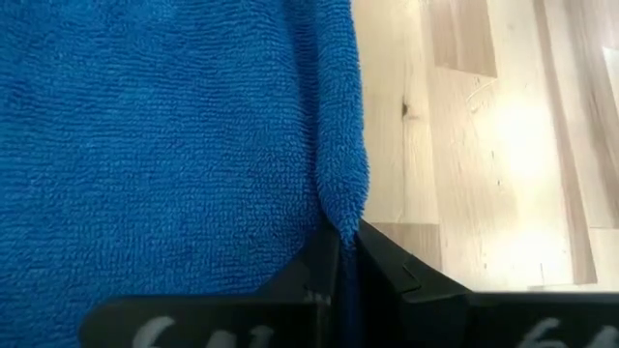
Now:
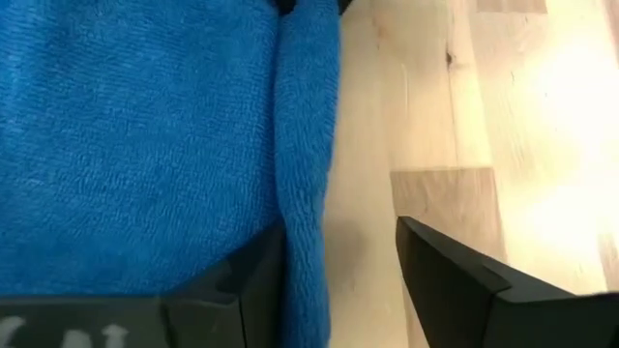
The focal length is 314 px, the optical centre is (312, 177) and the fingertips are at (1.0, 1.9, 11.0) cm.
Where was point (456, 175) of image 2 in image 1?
[401, 230]
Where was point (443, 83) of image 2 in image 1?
[397, 134]
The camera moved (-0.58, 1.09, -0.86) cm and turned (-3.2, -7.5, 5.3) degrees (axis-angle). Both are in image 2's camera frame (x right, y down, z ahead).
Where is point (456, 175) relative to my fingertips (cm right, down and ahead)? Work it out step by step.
Same point in image 1: (401, 230)
Lens distortion: small
With the camera's turn undone = (401, 230) rotated by (3.2, 7.5, -5.3) degrees = (450, 204)
Disparity in y = 204 - 175 = 29 px
Pixels from centre = 204 - 177 = 27 px
Depth = (focal length * move down - pixels from centre * move ahead) / disparity = (314 * 1.09 - 27 * (-0.86)) / 29 = (342.26 - (-23.22)) / 29 = 365.48 / 29 = 12.6 cm
Right of the camera = (x - centre x) * depth / focal length = (456 - 312) * 12.6 / 314 = 5.8 cm
Down from the camera = (y - centre y) * depth / focal length = (175 - 177) * 12.6 / 314 = -0.1 cm
Offset = (right, down, depth) - fingertips = (5.8, -0.1, 12.6) - (1.0, 1.9, 11.0) = (4.8, -2.0, 1.6) cm
Would closing now pinch that exact spot? no
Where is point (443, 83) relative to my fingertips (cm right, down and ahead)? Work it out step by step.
Same point in image 1: (397, 134)
Lens distortion: small
With the camera's turn undone = (397, 134) rotated by (3.2, 7.5, -5.3) degrees = (439, 104)
Disparity in y = 104 - 83 = 21 px
Pixels from centre = 104 - 177 = -73 px
Depth = (focal length * move down - pixels from centre * move ahead) / disparity = (314 * 1.09 - (-73) * (-0.86)) / 21 = (342.26 - 62.78) / 21 = 279.48 / 21 = 13.3 cm
Right of the camera = (x - centre x) * depth / focal length = (443 - 312) * 13.3 / 314 = 5.5 cm
Down from the camera = (y - centre y) * depth / focal length = (83 - 177) * 13.3 / 314 = -4.0 cm
Offset = (right, down, depth) - fingertips = (5.5, -4.0, 13.3) - (1.0, 1.9, 11.0) = (4.5, -5.9, 2.3) cm
Would closing now pinch that exact spot? no
